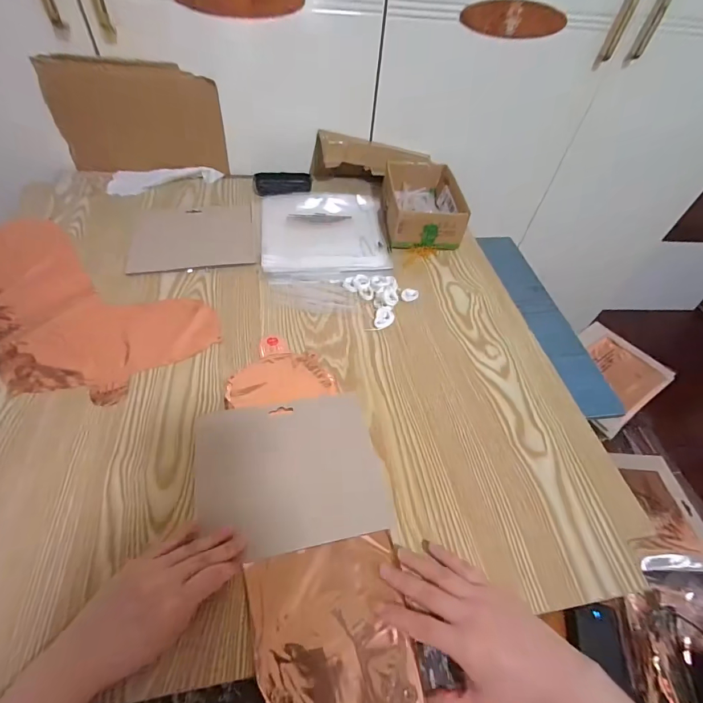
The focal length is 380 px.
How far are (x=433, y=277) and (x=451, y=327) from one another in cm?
11.3

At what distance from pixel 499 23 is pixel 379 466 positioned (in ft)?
2.638

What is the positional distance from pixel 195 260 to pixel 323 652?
552 mm

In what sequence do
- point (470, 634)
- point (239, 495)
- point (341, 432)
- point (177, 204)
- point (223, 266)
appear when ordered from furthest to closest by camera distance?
point (177, 204) > point (223, 266) > point (341, 432) > point (239, 495) > point (470, 634)

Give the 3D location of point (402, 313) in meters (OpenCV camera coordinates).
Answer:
(0.078, -0.058, 0.578)

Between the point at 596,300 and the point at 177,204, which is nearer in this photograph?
the point at 177,204

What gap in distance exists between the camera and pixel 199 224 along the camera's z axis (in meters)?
0.685

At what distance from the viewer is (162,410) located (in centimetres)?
44.5

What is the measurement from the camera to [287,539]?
368 mm

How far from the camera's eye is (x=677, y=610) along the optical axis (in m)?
0.622

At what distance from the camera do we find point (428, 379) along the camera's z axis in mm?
505

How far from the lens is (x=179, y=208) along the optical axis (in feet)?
2.331

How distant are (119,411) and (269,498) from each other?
0.682 ft

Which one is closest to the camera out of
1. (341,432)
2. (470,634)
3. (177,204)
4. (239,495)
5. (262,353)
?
(470,634)

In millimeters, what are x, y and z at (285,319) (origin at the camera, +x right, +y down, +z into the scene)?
(-96, -46, 552)

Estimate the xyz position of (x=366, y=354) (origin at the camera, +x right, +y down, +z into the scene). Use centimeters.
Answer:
(2.0, 0.4, 52.1)

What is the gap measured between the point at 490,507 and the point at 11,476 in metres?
0.497

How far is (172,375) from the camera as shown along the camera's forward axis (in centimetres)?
47.6

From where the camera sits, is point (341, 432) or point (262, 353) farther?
point (262, 353)

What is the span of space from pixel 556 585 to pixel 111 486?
45.0 cm

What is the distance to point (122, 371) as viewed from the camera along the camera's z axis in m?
0.475

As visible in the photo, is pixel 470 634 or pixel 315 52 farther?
pixel 315 52

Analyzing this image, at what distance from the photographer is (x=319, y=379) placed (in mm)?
485
